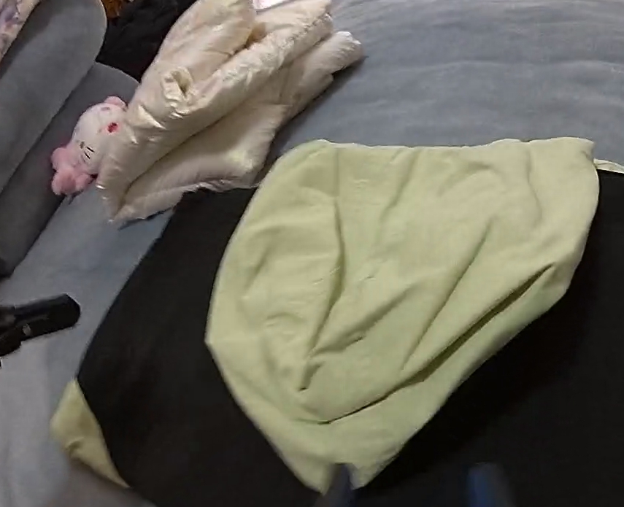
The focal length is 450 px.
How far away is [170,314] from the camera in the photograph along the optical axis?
1.165ft

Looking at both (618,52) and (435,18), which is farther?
(435,18)

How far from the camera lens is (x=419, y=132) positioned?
0.39m

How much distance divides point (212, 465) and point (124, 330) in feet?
0.60

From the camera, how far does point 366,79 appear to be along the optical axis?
52.7 centimetres

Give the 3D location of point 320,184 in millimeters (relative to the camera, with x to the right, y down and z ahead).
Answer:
(5, -50, 325)

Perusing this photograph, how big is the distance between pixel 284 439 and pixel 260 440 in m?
0.04

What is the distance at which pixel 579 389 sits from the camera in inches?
6.69

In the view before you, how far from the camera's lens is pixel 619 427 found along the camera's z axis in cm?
14.8

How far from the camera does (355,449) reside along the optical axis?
181mm

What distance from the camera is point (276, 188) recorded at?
0.34 metres

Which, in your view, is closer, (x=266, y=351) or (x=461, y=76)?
(x=266, y=351)

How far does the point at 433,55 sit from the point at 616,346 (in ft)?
1.44

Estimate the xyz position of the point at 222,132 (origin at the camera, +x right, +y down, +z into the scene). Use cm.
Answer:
(-9.9, -13.3, 46.9)

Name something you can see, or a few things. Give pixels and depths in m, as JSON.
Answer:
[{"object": "folded cream puffy jacket", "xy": [222, 91], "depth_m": 0.427}]

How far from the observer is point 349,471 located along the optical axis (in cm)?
10.4

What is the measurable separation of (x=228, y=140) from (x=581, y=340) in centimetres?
39.3

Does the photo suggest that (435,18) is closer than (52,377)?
No
